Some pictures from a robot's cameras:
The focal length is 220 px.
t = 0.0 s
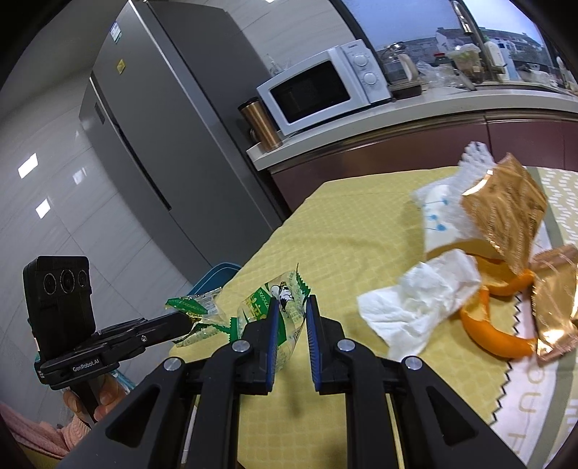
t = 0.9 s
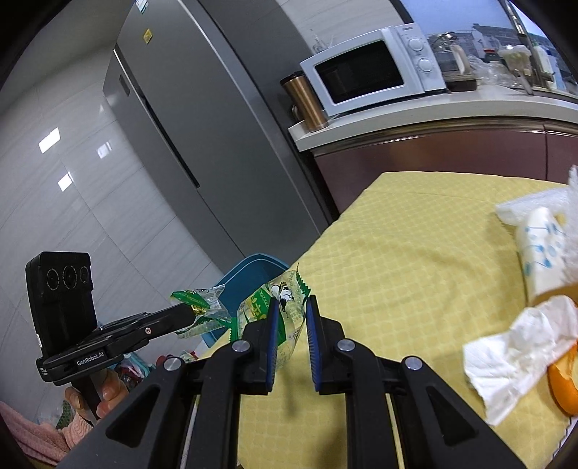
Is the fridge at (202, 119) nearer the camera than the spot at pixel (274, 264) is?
No.
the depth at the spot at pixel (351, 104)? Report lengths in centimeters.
62.3
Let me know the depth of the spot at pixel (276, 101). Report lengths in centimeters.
59.0
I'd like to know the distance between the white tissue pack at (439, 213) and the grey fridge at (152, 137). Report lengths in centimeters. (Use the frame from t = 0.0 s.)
94.5
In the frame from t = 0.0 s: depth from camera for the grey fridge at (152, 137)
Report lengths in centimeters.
67.2
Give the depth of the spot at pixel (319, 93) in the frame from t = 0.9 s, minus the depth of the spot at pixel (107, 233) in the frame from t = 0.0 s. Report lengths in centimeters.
-34.1
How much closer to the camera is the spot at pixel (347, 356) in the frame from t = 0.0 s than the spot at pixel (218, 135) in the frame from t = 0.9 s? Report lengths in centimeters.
57.1
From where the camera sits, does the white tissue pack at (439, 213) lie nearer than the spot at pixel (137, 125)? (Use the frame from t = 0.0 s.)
Yes.
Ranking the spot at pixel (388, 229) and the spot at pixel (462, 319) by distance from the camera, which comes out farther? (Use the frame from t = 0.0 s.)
spot at pixel (388, 229)
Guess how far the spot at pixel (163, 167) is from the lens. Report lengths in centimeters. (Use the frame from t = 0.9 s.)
94.0
